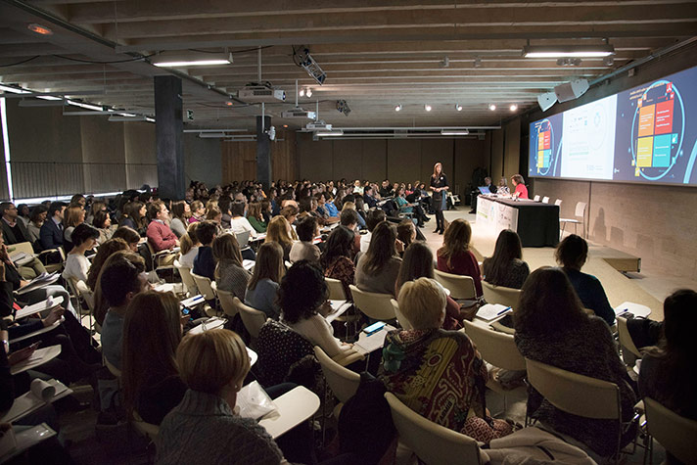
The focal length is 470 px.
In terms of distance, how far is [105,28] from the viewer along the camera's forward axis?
6.30m

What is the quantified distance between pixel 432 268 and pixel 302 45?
16.1 ft

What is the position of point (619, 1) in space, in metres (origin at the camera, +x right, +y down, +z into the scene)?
(2.96, -2.53, 5.14)

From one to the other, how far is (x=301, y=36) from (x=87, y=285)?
3.94m

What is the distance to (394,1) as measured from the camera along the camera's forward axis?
5.18m

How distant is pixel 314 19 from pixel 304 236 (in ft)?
9.23

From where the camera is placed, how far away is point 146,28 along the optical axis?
20.2 ft

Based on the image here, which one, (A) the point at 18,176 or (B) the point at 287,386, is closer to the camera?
(B) the point at 287,386

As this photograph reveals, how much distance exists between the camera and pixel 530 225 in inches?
334

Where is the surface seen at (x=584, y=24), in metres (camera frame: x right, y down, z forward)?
(3.00, -2.64, 5.97)

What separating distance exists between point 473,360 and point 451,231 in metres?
2.28

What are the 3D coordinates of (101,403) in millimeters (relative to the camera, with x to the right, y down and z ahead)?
(-1368, 948, 2600)

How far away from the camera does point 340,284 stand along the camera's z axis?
4086mm

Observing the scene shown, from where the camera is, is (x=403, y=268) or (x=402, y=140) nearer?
(x=403, y=268)

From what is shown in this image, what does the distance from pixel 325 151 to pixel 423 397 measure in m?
21.3

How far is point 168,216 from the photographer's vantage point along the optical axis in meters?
7.83

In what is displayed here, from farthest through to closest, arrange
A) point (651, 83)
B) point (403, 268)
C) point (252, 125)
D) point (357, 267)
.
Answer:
point (252, 125) > point (651, 83) > point (357, 267) > point (403, 268)

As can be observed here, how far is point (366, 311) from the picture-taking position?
3766 mm

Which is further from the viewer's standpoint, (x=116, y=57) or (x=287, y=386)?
(x=116, y=57)

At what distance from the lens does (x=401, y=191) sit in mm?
13836

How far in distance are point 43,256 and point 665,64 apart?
9.57m

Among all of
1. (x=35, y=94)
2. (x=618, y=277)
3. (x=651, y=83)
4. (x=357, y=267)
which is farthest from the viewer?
(x=35, y=94)

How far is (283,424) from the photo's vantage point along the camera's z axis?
73.1 inches
